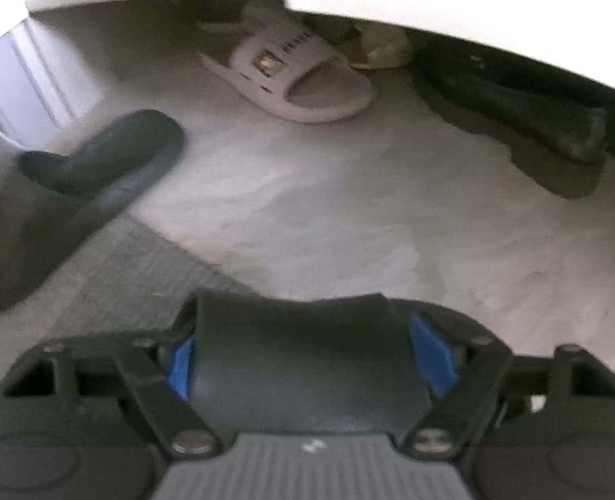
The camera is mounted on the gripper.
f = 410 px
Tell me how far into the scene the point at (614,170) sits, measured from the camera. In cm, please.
34.7 cm
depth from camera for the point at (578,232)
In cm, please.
31.2 cm
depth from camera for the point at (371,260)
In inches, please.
12.6 in
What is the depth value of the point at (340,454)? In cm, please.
6.0 cm
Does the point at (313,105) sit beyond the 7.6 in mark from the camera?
yes
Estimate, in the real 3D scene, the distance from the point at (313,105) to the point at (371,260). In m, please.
0.197 m
